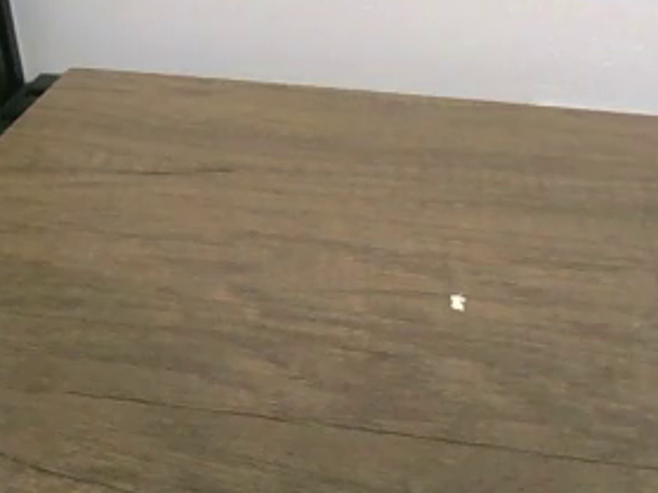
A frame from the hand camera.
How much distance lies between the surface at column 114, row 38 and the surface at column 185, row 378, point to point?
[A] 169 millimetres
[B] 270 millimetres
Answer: B
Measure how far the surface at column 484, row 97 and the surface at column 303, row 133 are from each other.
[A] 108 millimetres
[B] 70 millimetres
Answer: A
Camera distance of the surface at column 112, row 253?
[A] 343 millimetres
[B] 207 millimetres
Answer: A
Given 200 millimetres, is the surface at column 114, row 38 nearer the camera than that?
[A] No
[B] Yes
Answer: A
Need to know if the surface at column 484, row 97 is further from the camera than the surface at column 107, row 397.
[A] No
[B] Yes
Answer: B
